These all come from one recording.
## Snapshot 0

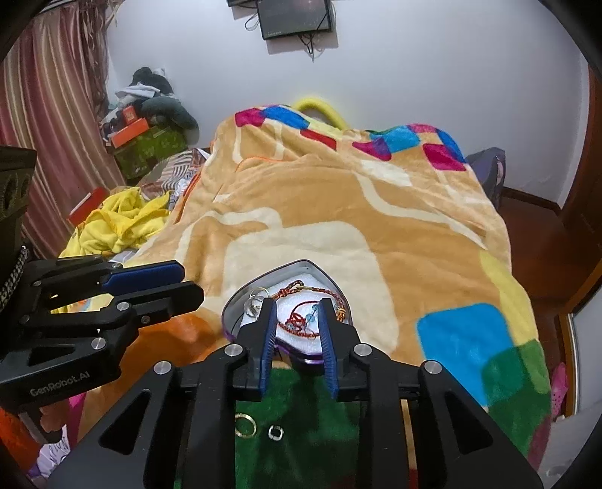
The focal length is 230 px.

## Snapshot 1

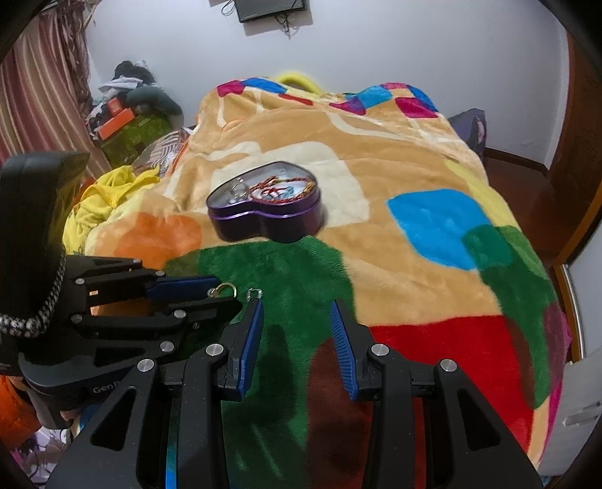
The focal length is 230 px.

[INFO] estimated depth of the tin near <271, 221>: 174 mm.
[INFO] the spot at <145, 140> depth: 1275 mm.
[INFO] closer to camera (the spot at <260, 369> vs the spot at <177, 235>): The spot at <260, 369>.
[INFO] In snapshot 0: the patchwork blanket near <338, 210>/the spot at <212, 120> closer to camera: The patchwork blanket near <338, 210>.
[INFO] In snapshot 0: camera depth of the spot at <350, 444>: 110 mm.
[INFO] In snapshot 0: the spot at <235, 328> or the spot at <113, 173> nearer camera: The spot at <235, 328>.
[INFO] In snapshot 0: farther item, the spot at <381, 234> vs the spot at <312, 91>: The spot at <312, 91>.
